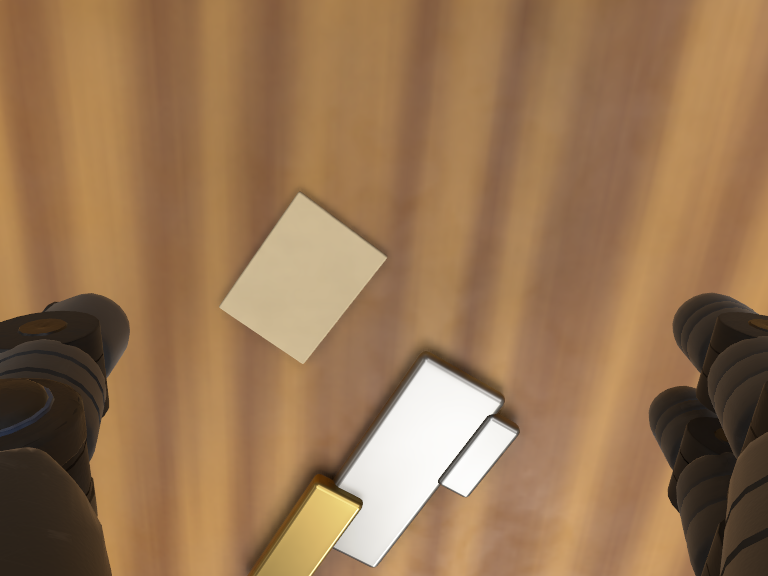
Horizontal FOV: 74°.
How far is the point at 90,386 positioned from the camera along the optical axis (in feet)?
0.36

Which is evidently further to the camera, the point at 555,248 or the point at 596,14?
the point at 555,248

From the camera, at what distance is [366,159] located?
8.77 inches

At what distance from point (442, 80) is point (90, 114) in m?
0.15

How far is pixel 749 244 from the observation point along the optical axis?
0.752 feet

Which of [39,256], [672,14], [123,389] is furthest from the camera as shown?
[123,389]

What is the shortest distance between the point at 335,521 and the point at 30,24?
27.0 cm

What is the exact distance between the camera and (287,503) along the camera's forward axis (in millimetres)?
282

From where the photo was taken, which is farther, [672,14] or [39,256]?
[39,256]

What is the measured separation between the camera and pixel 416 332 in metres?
0.25

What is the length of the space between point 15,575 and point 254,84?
198 millimetres

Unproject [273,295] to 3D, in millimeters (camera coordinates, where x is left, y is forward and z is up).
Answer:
(53, 241, -4)

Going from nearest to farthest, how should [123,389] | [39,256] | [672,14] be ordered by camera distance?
[672,14] → [39,256] → [123,389]

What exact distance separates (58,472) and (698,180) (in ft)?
0.81

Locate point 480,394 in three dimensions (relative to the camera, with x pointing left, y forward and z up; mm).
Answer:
(-47, 248, -52)

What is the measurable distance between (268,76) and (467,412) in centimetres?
18.0

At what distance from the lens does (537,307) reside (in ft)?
0.79

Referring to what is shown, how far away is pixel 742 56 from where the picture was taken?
20.6 cm

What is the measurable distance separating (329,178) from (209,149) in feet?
0.18

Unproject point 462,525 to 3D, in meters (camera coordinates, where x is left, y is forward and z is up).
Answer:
(-0.044, 0.283, -0.133)

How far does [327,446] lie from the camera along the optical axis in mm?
270

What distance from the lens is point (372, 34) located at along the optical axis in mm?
207

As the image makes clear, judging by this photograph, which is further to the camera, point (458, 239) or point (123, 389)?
point (123, 389)
